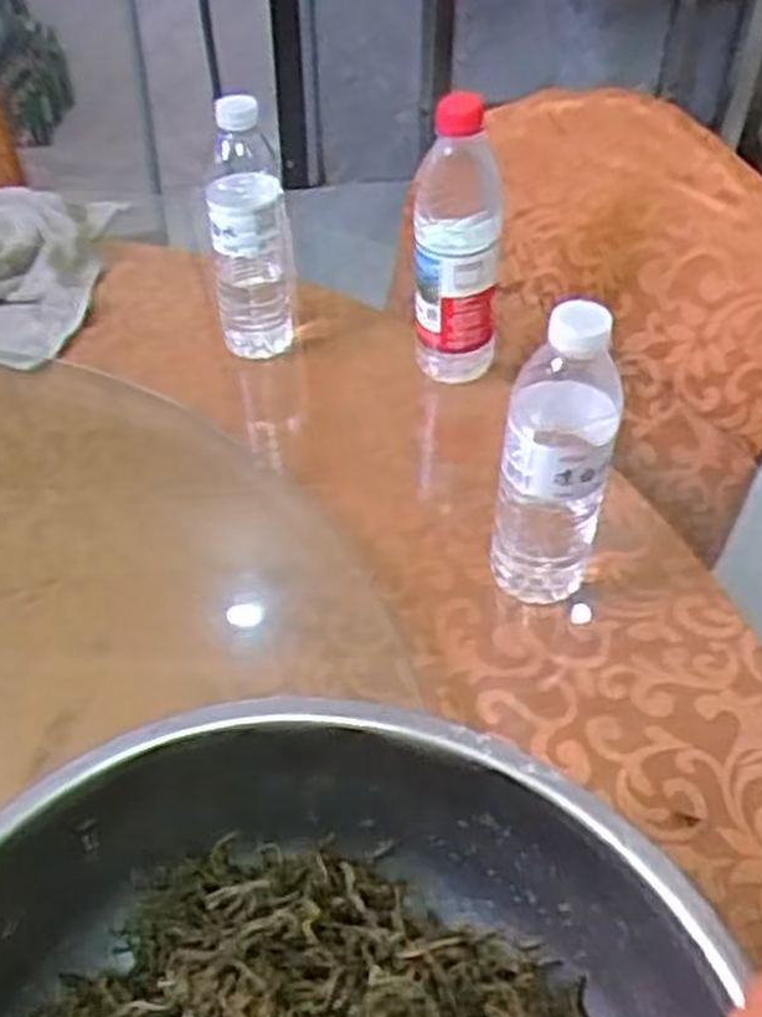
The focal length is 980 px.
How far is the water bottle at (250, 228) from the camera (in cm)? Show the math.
Edges: (233, 94), (265, 360)
Physical size ~ 22.0 cm
Size in the image = sqrt((265 - 233)**2 + (360 - 94)**2) = 268 px
Distance from the camera = focal length * physical size / size in the image = 980 * 22.0 / 268 = 80.4 cm
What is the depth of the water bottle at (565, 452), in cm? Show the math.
Edges: (587, 301), (526, 604)
Physical size ~ 18.8 cm
Size in the image = sqrt((587 - 526)**2 + (604 - 301)**2) = 309 px
Distance from the camera = focal length * physical size / size in the image = 980 * 18.8 / 309 = 59.6 cm
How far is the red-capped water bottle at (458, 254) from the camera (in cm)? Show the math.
Edges: (457, 90), (457, 384)
Physical size ~ 22.4 cm
Size in the image = 384 - 90 = 294 px
Distance from the camera = focal length * physical size / size in the image = 980 * 22.4 / 294 = 74.7 cm
